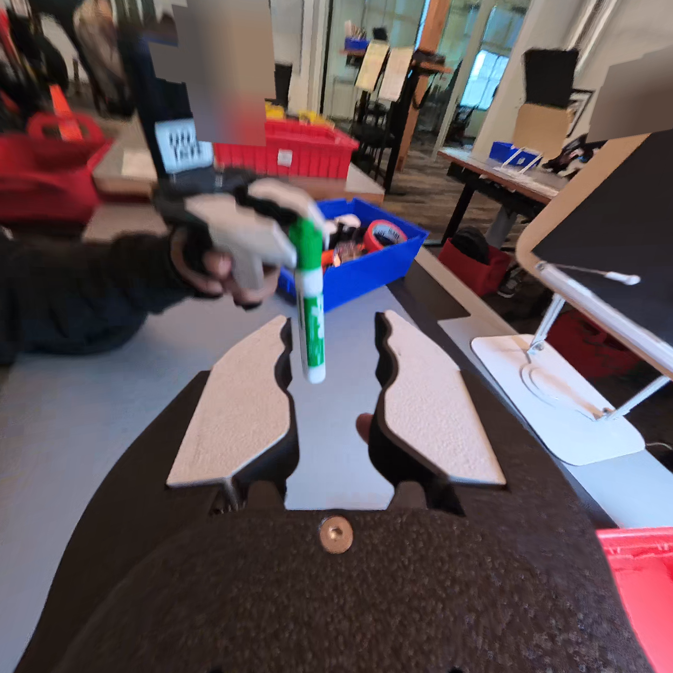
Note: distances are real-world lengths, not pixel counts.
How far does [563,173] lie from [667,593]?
2570 mm

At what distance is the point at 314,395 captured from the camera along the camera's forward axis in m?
0.368

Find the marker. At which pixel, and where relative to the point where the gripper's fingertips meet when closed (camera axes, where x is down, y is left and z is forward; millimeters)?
(309,291), offset (-19, 16, 26)

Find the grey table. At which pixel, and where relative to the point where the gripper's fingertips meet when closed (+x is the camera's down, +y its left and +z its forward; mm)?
(91, 419), offset (97, 262, 158)

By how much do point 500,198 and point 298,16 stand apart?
5.741m

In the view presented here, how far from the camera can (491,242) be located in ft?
7.433

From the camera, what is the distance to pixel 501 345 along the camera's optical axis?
0.500 meters

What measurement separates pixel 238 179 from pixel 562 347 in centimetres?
184.5

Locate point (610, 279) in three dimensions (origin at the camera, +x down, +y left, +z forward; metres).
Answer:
(-0.066, -0.319, 0.328)

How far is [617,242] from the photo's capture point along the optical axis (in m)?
0.331

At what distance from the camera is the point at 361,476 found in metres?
0.303

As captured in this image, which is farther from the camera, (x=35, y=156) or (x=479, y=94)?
(x=479, y=94)

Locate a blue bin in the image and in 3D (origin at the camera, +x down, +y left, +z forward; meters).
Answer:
(368, 272), at (-0.113, -0.057, 0.500)

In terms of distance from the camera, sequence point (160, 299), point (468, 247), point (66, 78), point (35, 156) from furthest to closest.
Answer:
point (66, 78) → point (468, 247) → point (35, 156) → point (160, 299)

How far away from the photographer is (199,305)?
45.7cm

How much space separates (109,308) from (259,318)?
19.3 cm

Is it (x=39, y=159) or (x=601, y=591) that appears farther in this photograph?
(x=39, y=159)

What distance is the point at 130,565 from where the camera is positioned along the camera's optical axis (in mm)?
49

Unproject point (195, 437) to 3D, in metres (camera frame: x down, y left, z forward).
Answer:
(0.025, 0.036, 0.071)

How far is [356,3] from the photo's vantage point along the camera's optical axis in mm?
4535
